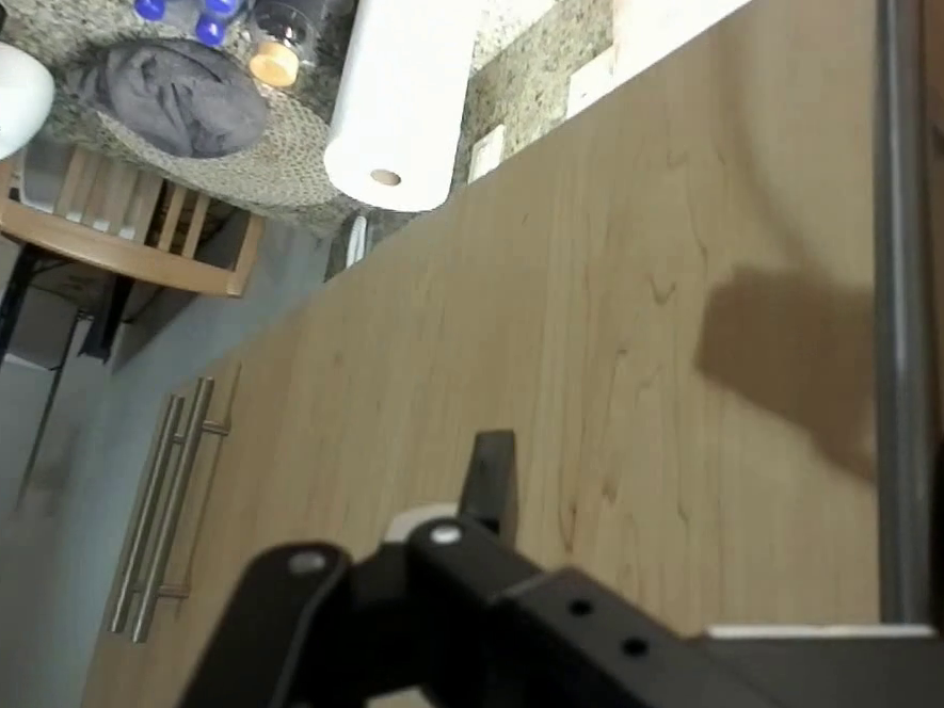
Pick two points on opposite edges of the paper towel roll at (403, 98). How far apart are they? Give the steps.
Actual size ≈ 15.2 cm
Endpoints: (340, 86), (462, 110)
Size in pixels = sqrt((462 - 340)^2 + (110 - 86)^2) = 124 px
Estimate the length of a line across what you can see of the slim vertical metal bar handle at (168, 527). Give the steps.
Actual size ≈ 22.2 cm
Endpoints: (138, 643), (207, 378)
Size in pixels = sqrt((207 - 138)^2 + (643 - 378)^2) = 274 px
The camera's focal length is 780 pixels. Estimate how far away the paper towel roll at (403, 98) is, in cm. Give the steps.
Distance from the camera = focal length * actual size / size in pixels = 780 * 15.2 / 124 = 95.6 cm
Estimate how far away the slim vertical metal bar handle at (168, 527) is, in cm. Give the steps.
Distance from the camera = focal length * actual size / size in pixels = 780 * 22.2 / 274 = 63.2 cm
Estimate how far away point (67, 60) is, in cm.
109.7
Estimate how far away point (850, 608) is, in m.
0.176
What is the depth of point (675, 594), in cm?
21.5
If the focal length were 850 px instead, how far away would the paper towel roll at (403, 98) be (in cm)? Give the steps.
Distance from the camera = focal length * actual size / size in pixels = 850 * 15.2 / 124 = 104.2 cm
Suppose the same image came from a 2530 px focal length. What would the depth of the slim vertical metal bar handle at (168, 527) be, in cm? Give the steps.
Distance from the camera = focal length * actual size / size in pixels = 2530 * 22.2 / 274 = 205.0 cm
